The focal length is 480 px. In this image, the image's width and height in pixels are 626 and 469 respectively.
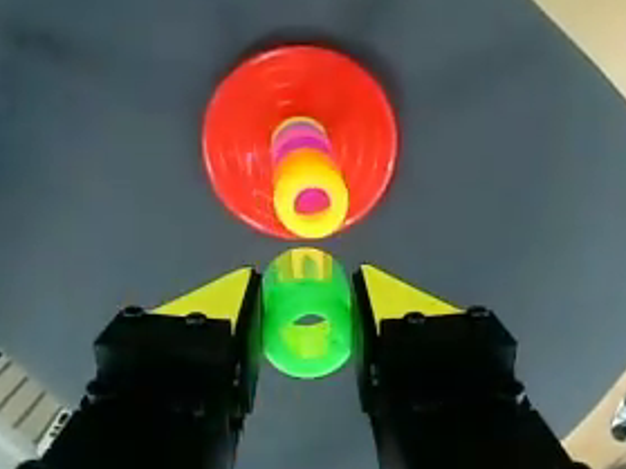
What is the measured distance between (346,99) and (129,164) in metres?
0.213

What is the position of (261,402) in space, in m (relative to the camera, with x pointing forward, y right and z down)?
(0.498, -0.055, 0.188)

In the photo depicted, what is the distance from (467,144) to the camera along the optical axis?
1.418ft

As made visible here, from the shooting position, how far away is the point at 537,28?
1.323 feet

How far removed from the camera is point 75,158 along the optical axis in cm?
42.1

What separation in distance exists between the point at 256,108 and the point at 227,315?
32.3 centimetres

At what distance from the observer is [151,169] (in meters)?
0.427

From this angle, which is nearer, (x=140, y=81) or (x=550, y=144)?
(x=140, y=81)

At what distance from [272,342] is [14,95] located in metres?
0.442

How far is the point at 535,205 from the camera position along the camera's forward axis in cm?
45.3

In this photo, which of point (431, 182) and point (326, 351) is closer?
point (326, 351)

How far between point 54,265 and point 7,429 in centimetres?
36.6

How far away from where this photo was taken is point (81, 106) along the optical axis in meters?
0.408

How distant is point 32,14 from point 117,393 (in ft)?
1.516

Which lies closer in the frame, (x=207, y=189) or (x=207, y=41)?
(x=207, y=41)

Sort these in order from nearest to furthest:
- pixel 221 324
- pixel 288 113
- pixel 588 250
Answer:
pixel 221 324 → pixel 288 113 → pixel 588 250

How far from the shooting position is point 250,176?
40.8 centimetres

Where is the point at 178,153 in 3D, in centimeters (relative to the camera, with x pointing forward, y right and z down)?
(42.4, -12.5, -7.1)

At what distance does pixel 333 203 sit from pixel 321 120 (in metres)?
0.228

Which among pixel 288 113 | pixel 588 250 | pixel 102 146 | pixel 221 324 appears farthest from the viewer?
pixel 588 250

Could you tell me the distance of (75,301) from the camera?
0.462m

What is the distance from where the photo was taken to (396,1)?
393 mm

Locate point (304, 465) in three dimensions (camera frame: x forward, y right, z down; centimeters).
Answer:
(52.7, -1.2, 28.4)
